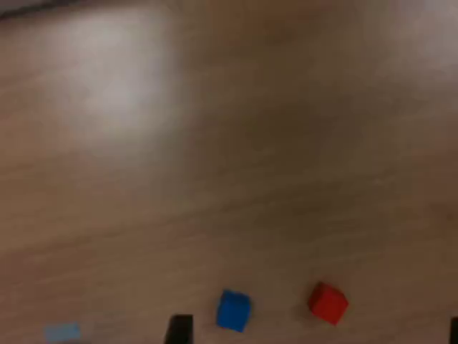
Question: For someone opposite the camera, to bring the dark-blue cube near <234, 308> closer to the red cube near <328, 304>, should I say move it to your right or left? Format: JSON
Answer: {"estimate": "left"}

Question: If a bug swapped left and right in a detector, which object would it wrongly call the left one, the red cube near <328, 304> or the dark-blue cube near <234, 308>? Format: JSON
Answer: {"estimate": "the red cube"}

